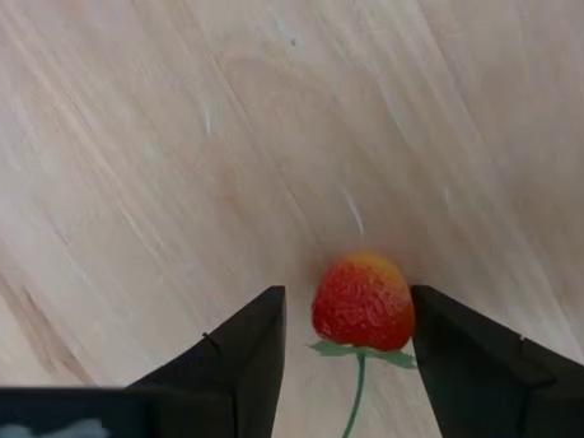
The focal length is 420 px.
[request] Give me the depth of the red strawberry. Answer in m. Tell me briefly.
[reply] The camera is 0.099 metres from the red strawberry.
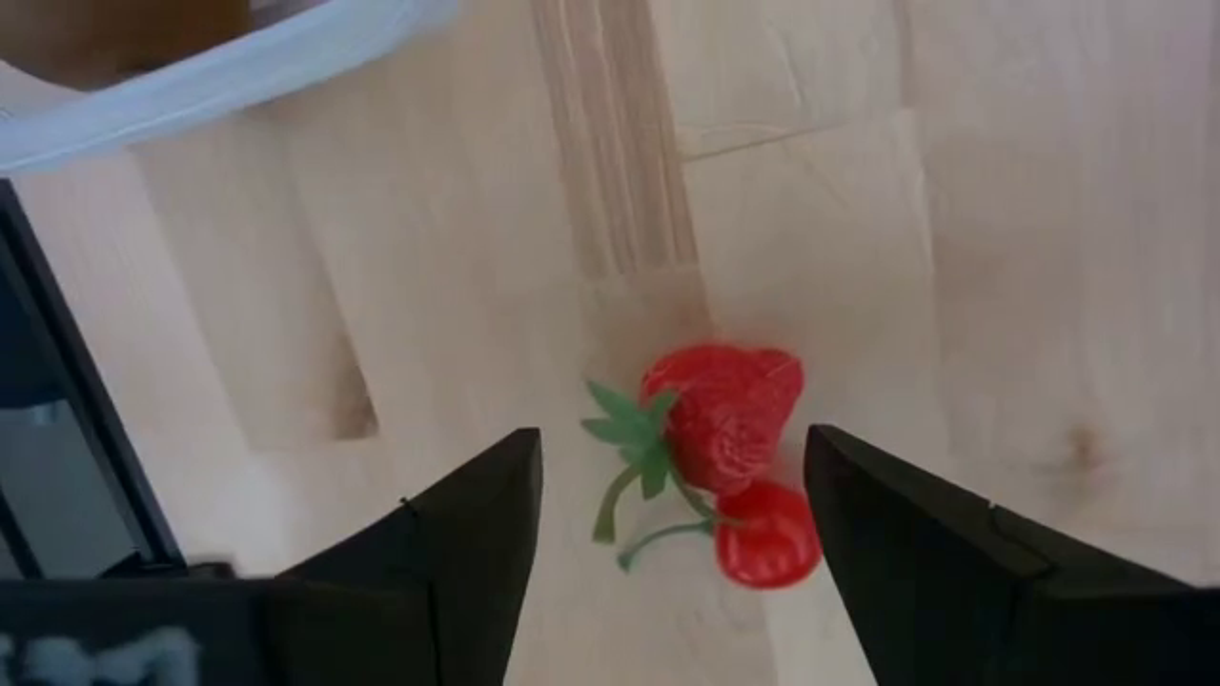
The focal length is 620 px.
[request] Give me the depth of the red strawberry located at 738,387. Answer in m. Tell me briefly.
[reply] The camera is 0.131 metres from the red strawberry located at 738,387.
